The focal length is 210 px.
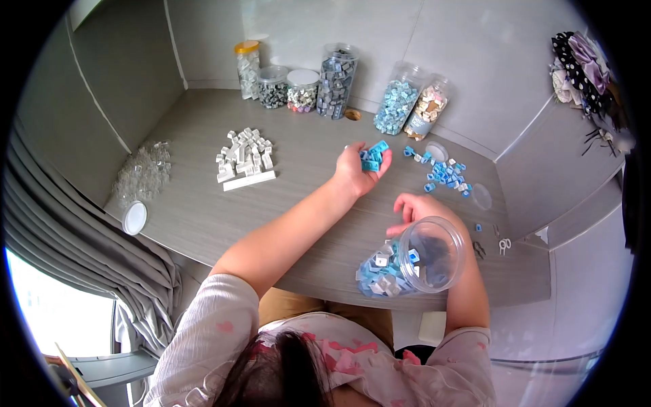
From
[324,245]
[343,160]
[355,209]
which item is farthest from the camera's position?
[355,209]

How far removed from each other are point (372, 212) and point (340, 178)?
0.130 meters

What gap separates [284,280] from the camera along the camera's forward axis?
1.165 feet

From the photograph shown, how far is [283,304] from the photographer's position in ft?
1.463

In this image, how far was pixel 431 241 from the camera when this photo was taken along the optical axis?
27.9cm

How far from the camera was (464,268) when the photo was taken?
279 mm

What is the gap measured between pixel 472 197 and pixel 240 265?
22.65 inches

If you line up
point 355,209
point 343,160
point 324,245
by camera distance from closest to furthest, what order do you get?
point 343,160 → point 324,245 → point 355,209

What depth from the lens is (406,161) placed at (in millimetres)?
504

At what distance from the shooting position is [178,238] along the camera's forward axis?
0.342 m

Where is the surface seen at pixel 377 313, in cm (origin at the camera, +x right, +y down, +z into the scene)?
(14.8, 29.9, 48.7)

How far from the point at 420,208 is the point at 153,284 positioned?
108.5 centimetres

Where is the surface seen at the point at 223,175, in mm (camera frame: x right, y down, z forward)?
(-214, -57, 416)

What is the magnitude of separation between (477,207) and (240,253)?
57.6cm

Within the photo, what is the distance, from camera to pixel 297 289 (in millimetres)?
347

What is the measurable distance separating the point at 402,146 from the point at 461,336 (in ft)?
1.559

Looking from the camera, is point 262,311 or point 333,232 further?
point 262,311

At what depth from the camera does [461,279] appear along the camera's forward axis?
0.282 m

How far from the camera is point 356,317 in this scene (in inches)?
17.89

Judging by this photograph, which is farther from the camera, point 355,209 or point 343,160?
point 355,209

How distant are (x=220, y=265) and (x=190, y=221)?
0.520ft

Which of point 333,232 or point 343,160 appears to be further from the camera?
point 333,232

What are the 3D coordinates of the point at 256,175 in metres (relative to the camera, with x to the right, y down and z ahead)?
(-0.137, -0.055, 0.422)
